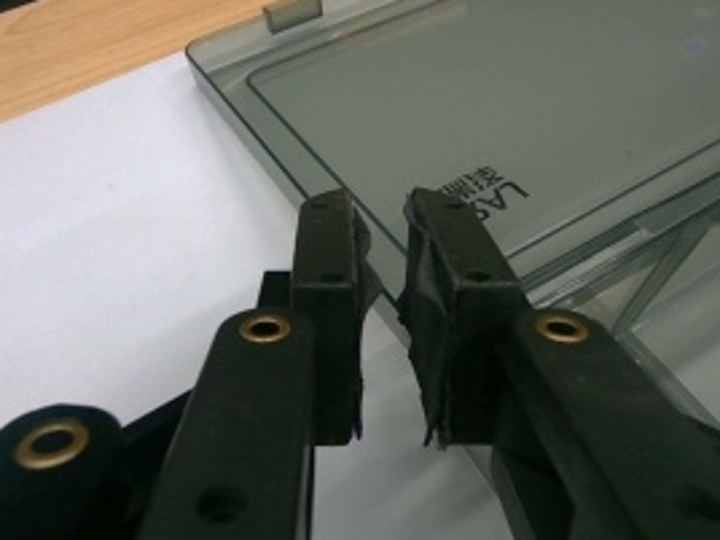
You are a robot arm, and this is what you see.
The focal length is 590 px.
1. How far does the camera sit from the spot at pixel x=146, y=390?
5.3 in.
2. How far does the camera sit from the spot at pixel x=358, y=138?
6.8 in.
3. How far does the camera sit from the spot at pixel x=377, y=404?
5.2 in.
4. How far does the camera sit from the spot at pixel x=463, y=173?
6.5 in.
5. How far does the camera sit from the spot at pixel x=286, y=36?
7.9 in.
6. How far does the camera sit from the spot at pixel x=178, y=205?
6.5 in.
